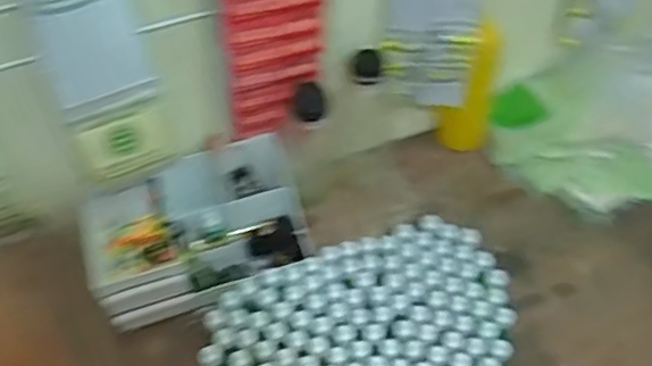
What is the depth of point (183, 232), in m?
0.726
